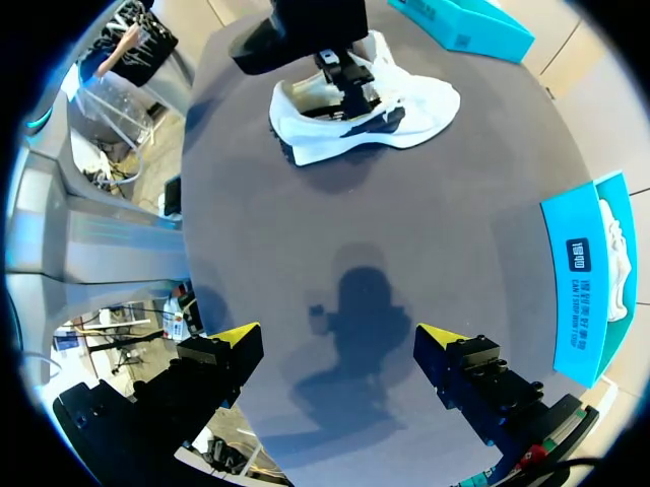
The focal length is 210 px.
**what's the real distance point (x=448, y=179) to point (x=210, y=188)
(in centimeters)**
39

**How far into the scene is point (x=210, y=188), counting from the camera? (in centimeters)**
32

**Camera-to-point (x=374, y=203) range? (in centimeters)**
29

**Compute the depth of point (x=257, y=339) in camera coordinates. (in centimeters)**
11

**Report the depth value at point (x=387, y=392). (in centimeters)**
27

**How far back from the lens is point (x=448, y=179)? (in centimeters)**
28

